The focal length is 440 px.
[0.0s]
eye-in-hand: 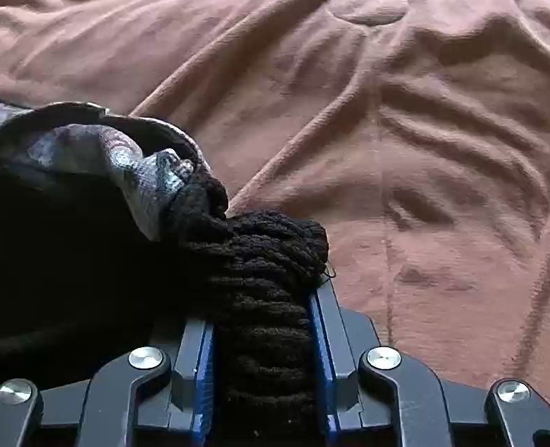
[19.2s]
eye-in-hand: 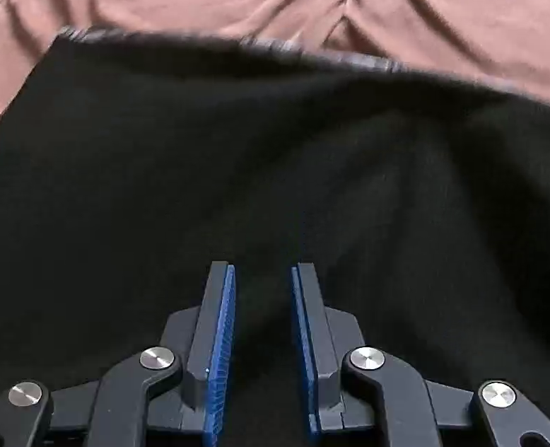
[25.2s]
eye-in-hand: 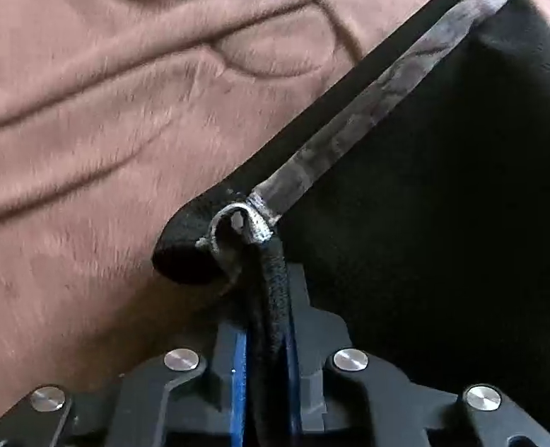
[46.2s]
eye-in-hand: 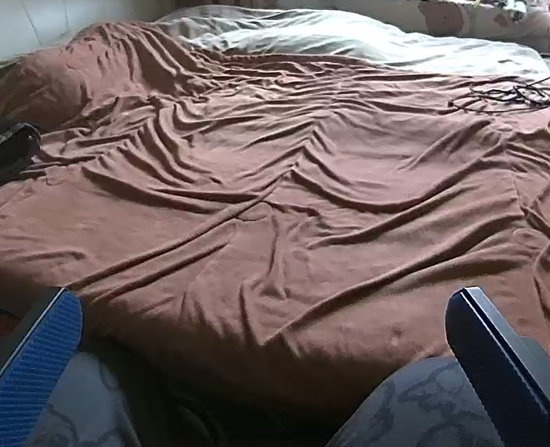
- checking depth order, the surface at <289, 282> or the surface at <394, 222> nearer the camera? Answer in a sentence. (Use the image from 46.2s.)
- Between the surface at <289, 282> and the surface at <394, 222>, the lens is nearest to the surface at <289, 282>.
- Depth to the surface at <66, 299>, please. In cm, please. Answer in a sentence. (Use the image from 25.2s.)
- The surface at <66, 299> has a depth from the camera of 17.1 centimeters.
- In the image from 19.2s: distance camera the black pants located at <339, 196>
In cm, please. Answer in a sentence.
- Looking through the camera, the black pants located at <339, 196> is about 16.8 centimeters away.
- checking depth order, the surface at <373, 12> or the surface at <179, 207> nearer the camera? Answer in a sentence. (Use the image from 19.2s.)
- Between the surface at <179, 207> and the surface at <373, 12>, the nearer to the camera turns out to be the surface at <179, 207>.
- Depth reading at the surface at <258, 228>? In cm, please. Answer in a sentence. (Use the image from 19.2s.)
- The z-distance from the camera to the surface at <258, 228> is 17.0 centimeters.
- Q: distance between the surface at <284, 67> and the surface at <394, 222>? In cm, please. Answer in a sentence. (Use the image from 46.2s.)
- Measured in 3D, the distance from the surface at <284, 67> to the surface at <394, 222> is 75.8 centimeters.
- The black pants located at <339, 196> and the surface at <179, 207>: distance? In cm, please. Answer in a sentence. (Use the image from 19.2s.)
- Between the black pants located at <339, 196> and the surface at <179, 207>, the distance is 6.4 centimeters.
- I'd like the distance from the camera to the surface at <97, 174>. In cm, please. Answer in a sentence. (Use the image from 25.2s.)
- The surface at <97, 174> lies at roughly 18.9 centimeters from the camera.
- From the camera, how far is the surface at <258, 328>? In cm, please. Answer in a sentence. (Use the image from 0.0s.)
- Along the camera's viewing axis, the surface at <258, 328> is 9.8 centimeters out.
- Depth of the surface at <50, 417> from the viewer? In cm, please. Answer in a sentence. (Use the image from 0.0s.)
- The camera is separated from the surface at <50, 417> by 6.8 centimeters.
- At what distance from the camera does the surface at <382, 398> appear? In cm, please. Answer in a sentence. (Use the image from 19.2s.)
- The distance between the lens and the surface at <382, 398> is 6.7 centimeters.
